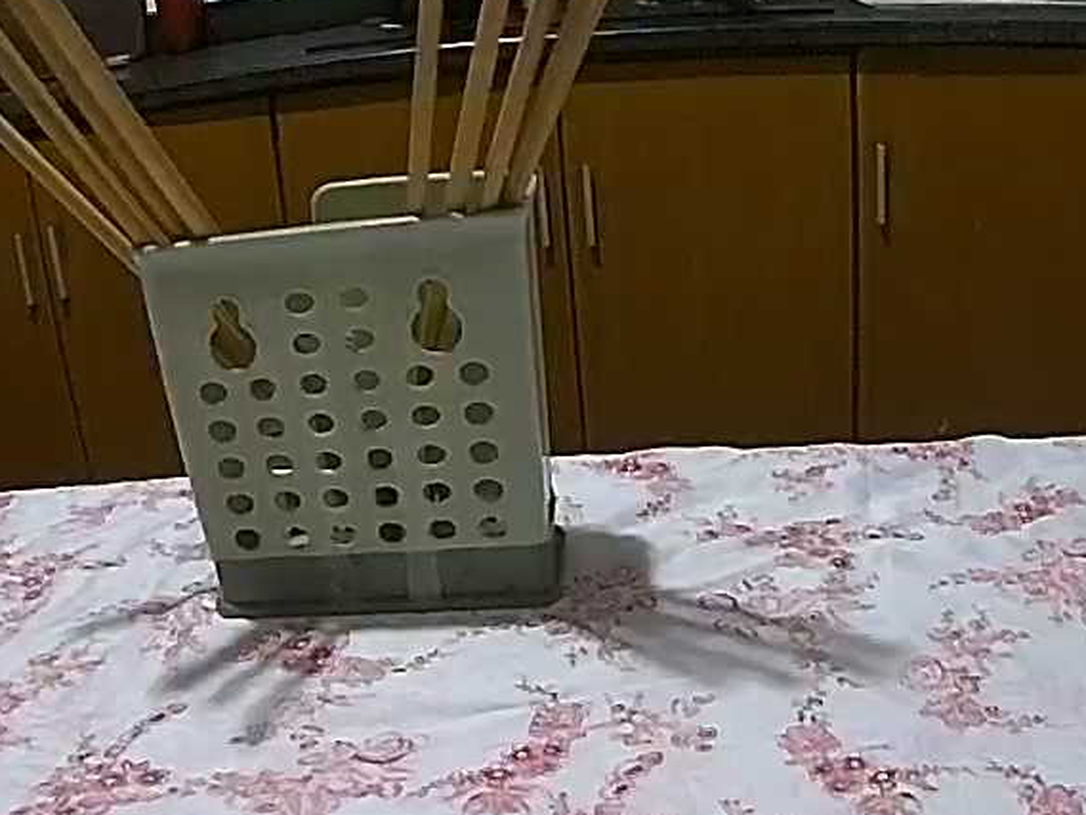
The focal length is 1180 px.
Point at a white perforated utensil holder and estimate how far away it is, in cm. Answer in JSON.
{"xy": [354, 369], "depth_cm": 38.0}
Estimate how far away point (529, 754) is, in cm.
34.4
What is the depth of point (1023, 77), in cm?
141.6
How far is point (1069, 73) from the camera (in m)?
1.411
